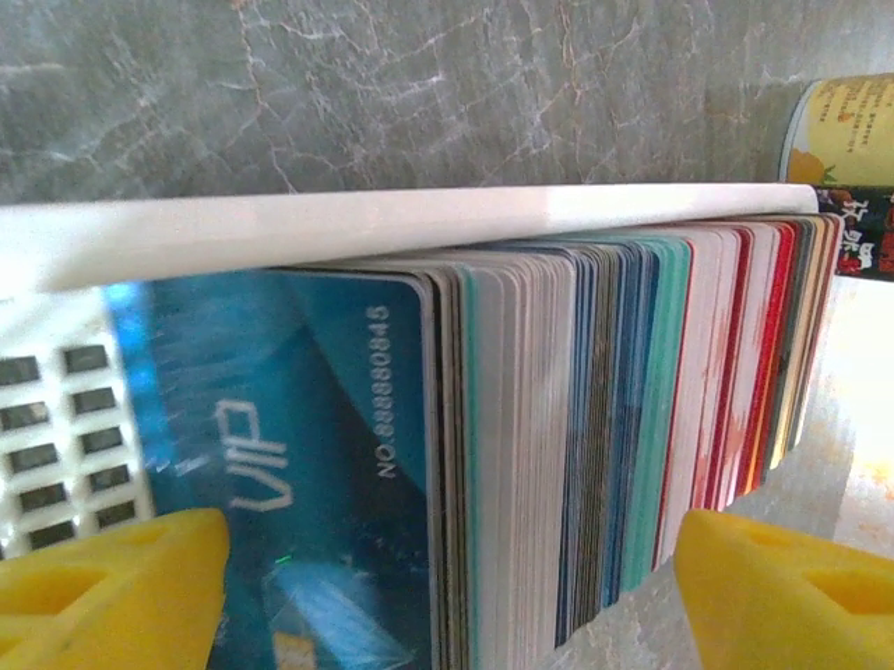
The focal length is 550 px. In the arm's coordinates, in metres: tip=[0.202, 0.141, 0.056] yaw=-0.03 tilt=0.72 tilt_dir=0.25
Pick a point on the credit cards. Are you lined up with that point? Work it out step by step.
Credit cards: at (559, 447)
Going straight down, the gripper lands at: (454, 535)
Offset right in the picture ≈ 0.020 m
Offset up in the picture ≈ 0.013 m
Picture right, in the arm's axes = (cos(yaw), sin(yaw)) = (cos(-0.03), sin(-0.03)) = (1.000, -0.030)
Picture up, in the arm's axes = (-sin(yaw), cos(yaw)) = (0.030, 1.000)
Move = offset right × picture right + offset up × picture up = 0.020 × (1.000, -0.030) + 0.013 × (0.030, 1.000) = (0.020, 0.012) m
New position = tip + move = (0.202, 0.141) + (0.020, 0.012) = (0.222, 0.153) m
Distance to move = √(0.020² + 0.012²) = 0.023 m
Lined up (within 0.02 m)? 0.023 ≥ 0.02, so no
